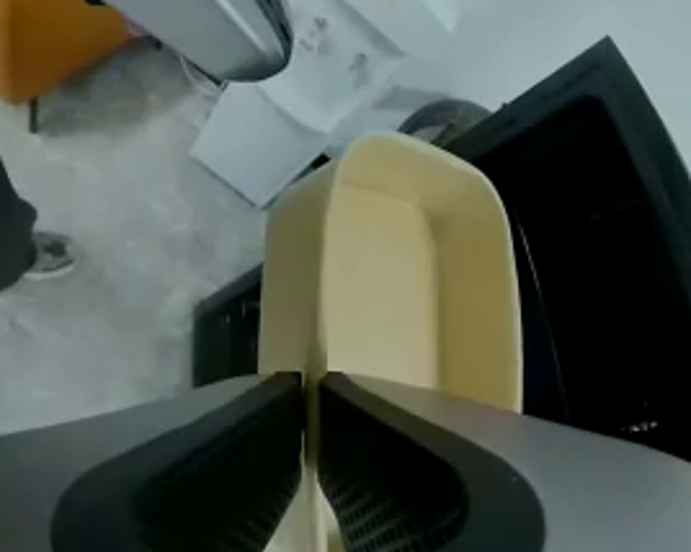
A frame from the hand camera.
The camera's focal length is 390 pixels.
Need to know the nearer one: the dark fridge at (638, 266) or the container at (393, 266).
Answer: the container
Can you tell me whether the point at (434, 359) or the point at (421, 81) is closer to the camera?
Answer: the point at (434, 359)
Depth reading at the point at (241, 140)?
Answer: 992 mm
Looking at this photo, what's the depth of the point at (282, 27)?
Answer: 110 mm
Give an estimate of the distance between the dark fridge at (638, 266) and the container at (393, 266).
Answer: 231 mm
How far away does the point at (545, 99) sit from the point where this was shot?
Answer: 293 mm
